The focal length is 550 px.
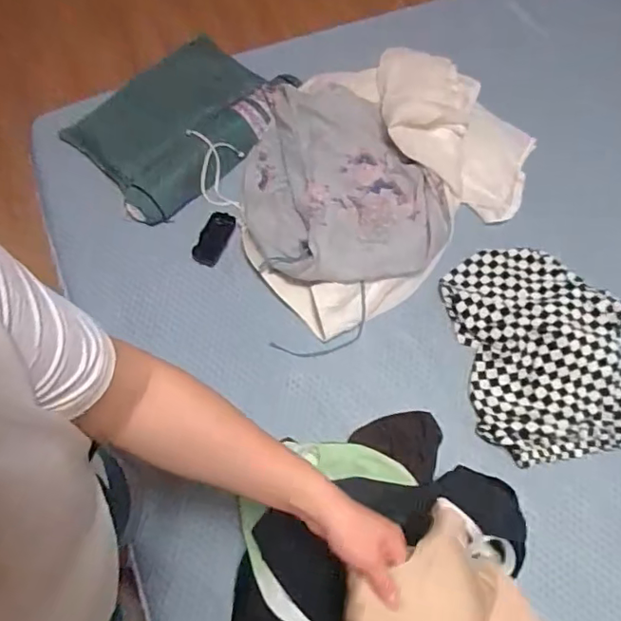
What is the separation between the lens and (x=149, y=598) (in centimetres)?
83.0

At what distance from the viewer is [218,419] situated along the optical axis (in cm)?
47.4

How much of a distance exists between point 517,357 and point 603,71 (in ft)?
3.016

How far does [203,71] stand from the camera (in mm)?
1143

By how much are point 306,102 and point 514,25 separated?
0.707 meters

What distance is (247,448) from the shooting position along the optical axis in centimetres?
48.1

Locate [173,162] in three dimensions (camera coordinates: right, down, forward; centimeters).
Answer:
(-27.6, -29.7, 109.8)

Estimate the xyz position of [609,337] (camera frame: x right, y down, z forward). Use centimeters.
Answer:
(51.1, 4.6, 93.4)

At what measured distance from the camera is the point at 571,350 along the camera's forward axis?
0.919 m

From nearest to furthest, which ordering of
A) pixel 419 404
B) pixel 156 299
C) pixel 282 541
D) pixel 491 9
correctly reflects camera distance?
pixel 282 541, pixel 419 404, pixel 156 299, pixel 491 9

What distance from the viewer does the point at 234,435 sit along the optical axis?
47.7 centimetres

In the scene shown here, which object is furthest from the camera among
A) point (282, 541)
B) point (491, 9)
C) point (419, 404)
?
point (491, 9)

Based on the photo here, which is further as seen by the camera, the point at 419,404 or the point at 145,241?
the point at 145,241

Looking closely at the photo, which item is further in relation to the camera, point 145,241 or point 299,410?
point 145,241

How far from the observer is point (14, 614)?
1.008ft

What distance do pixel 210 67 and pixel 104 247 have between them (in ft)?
1.447

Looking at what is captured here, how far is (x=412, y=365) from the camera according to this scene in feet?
3.167

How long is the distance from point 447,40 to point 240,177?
781 millimetres

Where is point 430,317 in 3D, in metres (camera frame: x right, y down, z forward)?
(0.219, 0.013, 0.993)

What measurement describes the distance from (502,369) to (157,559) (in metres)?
0.641

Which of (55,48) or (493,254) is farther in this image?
(55,48)

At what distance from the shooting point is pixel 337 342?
97.2 centimetres

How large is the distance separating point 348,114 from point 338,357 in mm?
477
